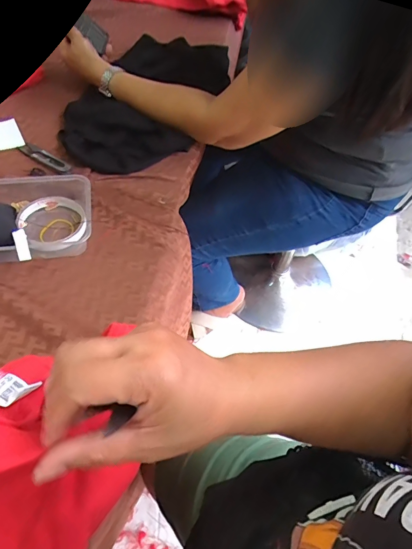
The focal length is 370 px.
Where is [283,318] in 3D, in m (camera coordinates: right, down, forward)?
(0.249, 0.141, 1.194)

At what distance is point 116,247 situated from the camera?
0.47 m

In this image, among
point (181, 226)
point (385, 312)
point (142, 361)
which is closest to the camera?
point (142, 361)

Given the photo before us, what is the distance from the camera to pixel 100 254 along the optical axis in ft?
1.52

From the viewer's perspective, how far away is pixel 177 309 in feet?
1.77

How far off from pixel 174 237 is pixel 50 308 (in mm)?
180

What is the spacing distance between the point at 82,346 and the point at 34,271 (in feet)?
0.91

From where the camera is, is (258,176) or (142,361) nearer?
(142,361)

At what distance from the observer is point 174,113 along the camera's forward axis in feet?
1.96

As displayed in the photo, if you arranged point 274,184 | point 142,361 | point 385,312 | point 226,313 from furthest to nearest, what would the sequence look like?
point 385,312 → point 226,313 → point 274,184 → point 142,361

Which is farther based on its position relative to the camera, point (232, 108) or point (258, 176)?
point (258, 176)

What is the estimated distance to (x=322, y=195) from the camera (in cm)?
70.3

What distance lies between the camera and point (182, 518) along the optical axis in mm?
468

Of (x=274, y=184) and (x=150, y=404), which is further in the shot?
(x=274, y=184)

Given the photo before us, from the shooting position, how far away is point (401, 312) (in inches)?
50.96

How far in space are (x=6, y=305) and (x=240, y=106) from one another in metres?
0.40

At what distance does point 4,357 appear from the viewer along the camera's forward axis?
375mm

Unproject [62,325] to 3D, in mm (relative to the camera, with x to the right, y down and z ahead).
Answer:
(-149, 53, 386)

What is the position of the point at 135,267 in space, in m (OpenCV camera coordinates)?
(-0.087, -0.008, 0.457)

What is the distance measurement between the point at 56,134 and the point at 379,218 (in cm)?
61.9

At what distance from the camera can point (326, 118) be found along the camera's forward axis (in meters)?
0.59

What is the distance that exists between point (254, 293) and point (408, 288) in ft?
1.98

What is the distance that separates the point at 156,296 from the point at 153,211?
0.13m
